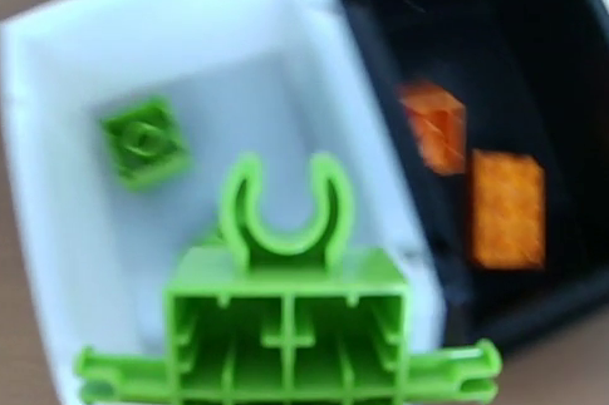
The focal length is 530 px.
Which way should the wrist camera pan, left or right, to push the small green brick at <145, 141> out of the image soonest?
right

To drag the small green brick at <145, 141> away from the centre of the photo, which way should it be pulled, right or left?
left

